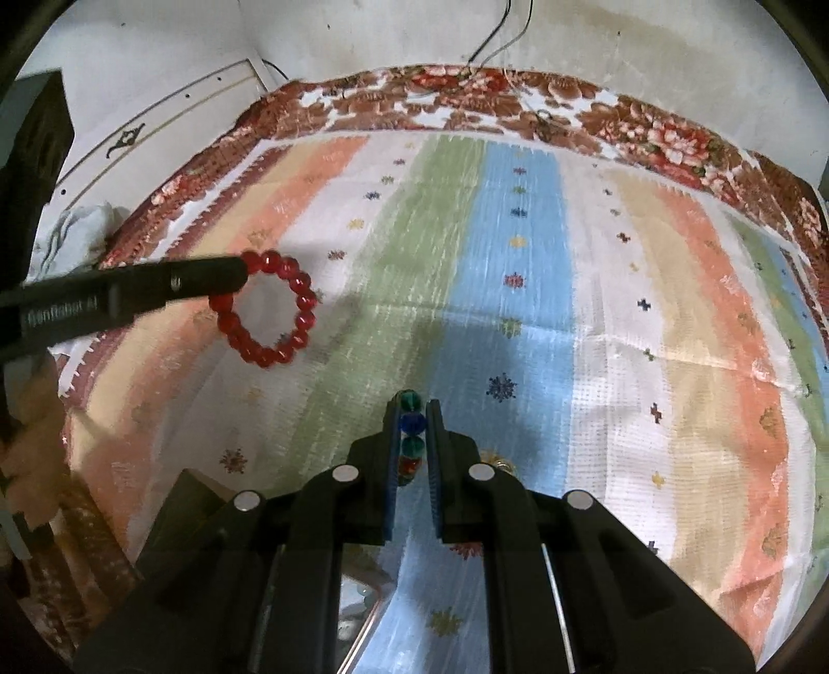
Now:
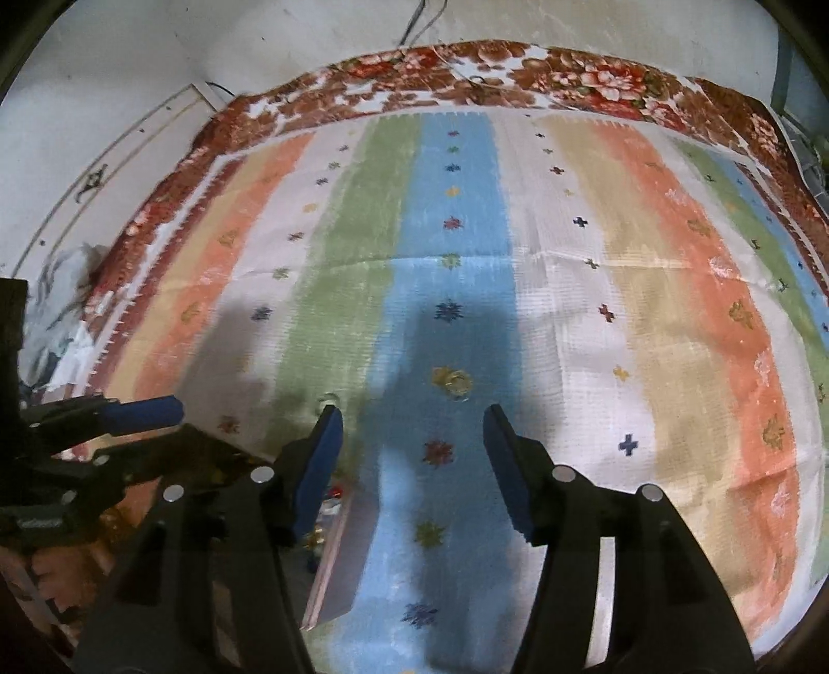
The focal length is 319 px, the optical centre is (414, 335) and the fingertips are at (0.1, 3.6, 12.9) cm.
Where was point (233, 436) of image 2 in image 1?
[236, 477]
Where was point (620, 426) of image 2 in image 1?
[646, 534]
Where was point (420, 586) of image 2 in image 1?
[425, 667]
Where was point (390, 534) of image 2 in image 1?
[402, 615]
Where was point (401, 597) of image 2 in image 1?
[403, 672]
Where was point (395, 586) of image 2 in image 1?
[399, 662]
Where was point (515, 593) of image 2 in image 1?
out of view
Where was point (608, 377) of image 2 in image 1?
[646, 484]
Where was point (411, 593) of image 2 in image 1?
[414, 671]
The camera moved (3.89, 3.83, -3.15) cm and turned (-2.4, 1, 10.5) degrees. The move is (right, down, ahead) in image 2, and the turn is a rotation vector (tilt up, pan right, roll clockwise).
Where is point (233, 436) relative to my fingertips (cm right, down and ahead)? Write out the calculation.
In image 1: (236, 477)
Lens distortion: too large to triangulate
Depth by eye ≈ 24.0 cm
Right of the camera ≈ -16.1 cm
Down from the camera ≈ 8.9 cm
Offset = (right, down, depth) - fingertips = (-16.1, 8.9, 24.0) - (0.1, 3.6, 12.9) = (-16.2, 5.3, 11.1) cm
Between the fingers? no
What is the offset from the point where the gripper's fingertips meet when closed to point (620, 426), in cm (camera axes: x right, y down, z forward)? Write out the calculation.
In image 1: (646, 534)
Lens distortion: too large to triangulate
Depth by eye ≈ 19.1 cm
Right of the camera ≈ 15.1 cm
Down from the camera ≈ 6.7 cm
Offset = (right, down, depth) - fingertips = (15.1, 6.7, 19.1) - (0.1, 3.6, 12.9) = (15.0, 3.1, 6.2) cm
Between the fingers? no
